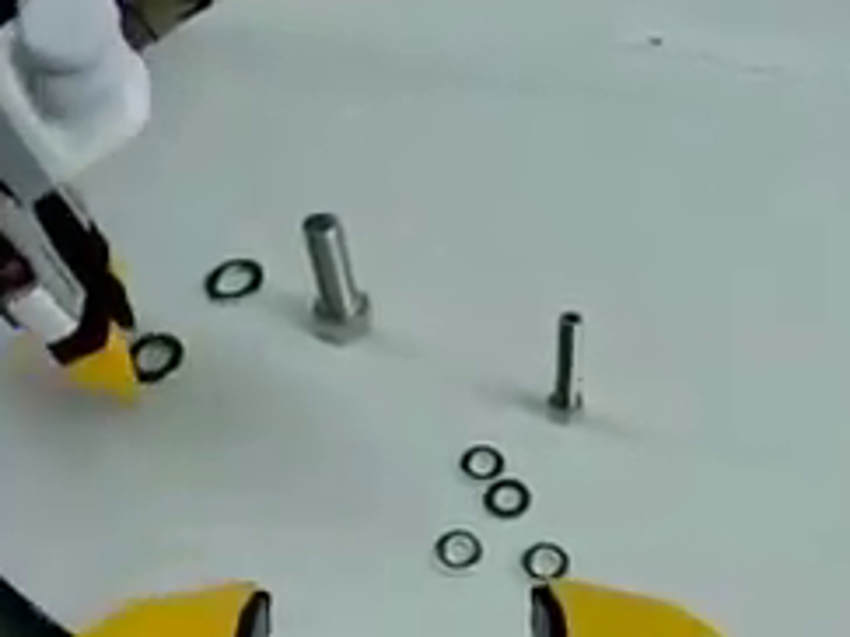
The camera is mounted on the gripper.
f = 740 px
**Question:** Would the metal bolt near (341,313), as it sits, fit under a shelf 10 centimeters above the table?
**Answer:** yes

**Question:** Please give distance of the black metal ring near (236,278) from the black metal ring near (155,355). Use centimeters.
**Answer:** 6.9 centimeters

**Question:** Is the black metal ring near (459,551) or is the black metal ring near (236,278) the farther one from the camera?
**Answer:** the black metal ring near (236,278)

